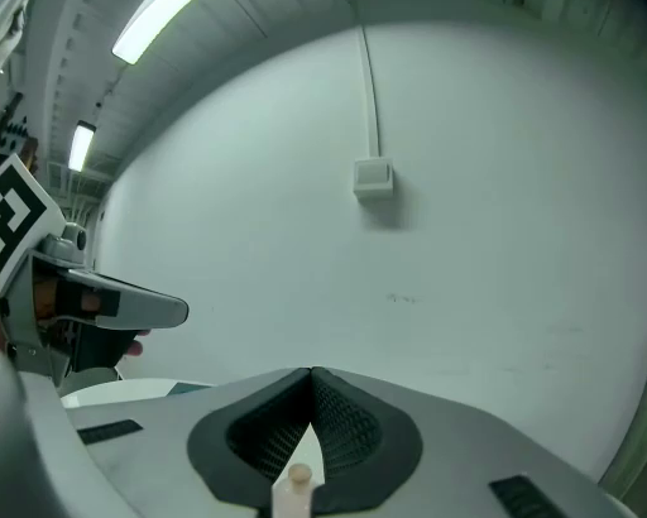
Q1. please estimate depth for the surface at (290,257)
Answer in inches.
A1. 20 inches.

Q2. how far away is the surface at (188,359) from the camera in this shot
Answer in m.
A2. 0.62 meters.

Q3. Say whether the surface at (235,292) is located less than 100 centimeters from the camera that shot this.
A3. Yes.

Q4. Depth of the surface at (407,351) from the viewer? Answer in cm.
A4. 37 centimeters.

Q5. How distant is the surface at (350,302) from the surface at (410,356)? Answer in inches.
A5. 7 inches.

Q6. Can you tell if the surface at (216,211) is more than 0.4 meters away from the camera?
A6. Yes.

